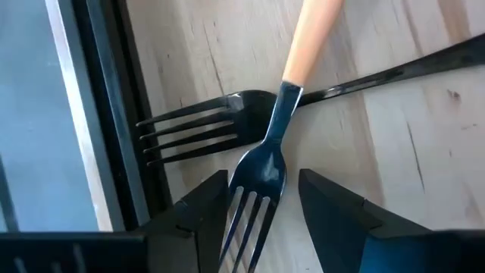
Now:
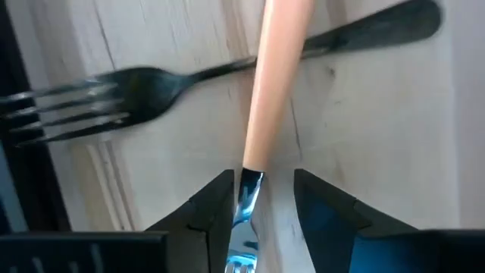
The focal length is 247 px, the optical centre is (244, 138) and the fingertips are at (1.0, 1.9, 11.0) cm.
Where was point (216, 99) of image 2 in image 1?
[324, 125]
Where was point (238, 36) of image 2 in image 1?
[348, 66]
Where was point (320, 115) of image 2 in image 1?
[446, 141]
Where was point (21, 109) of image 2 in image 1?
[146, 134]
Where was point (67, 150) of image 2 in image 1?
[178, 170]
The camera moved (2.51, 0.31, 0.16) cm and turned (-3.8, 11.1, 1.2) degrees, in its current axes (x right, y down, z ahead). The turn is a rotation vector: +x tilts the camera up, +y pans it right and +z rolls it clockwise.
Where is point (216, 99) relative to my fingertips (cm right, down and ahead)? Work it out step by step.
In image 1: (324, 125)
Lens distortion: small
With the camera's turn undone = (324, 125) rotated by (3.8, -11.1, -1.2) degrees = (274, 108)
Shift in x = 274 - 216 = 58 px
Pixels from centre = 274 - 244 = 30 px
Depth = (focal length · move right - pixels from centre · move ahead) / shift = (247 · 2.51 - 30 · 0.16) / 58 = (619.97 - 4.8) / 58 = 615.17 / 58 = 10.6 cm
Right of the camera = (x - centre x) · depth / focal length = (216 - 244) · 10.6 / 247 = -1.2 cm
Down from the camera = (y - centre y) · depth / focal length = (99 - 138) · 10.6 / 247 = -1.7 cm
Offset = (right, down, depth) - fingertips = (-1.2, -1.7, 10.6) - (1.0, 1.9, 11.0) = (-2.2, -3.6, -0.4) cm
Between the fingers? no
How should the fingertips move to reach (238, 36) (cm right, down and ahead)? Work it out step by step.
In image 1: (348, 66)
Lens distortion: small
With the camera's turn undone = (348, 66) rotated by (3.8, -11.1, -1.2) degrees = (295, 51)
Shift in x = 295 - 238 = 57 px
Pixels from centre = 295 - 244 = 51 px
Depth = (focal length · move right - pixels from centre · move ahead) / shift = (247 · 2.51 - 51 · 0.16) / 57 = (619.97 - 8.16) / 57 = 611.81 / 57 = 10.7 cm
Right of the camera = (x - centre x) · depth / focal length = (238 - 244) · 10.7 / 247 = -0.3 cm
Down from the camera = (y - centre y) · depth / focal length = (36 - 138) · 10.7 / 247 = -4.4 cm
Offset = (right, down, depth) - fingertips = (-0.3, -4.4, 10.7) - (1.0, 1.9, 11.0) = (-1.3, -6.3, -0.3) cm
Between the fingers? no
